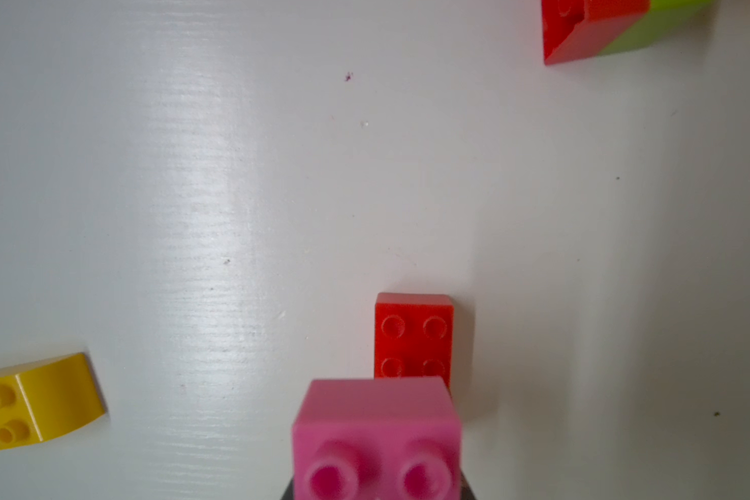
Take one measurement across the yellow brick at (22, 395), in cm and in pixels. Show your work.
Actual size: about 3.3 cm
Edge pixels: (17, 366), (32, 443)
Size in pixels = sqrt((32 - 17)^2 + (443 - 366)^2) = 78 px
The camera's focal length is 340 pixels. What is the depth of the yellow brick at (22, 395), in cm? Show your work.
Distance from the camera = focal length * actual size / size in pixels = 340 * 3.3 / 78 = 14.4 cm
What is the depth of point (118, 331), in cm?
16.0
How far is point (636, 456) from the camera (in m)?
0.162
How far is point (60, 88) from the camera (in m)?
0.139
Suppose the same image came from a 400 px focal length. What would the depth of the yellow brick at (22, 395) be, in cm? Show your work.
Distance from the camera = focal length * actual size / size in pixels = 400 * 3.3 / 78 = 16.9 cm
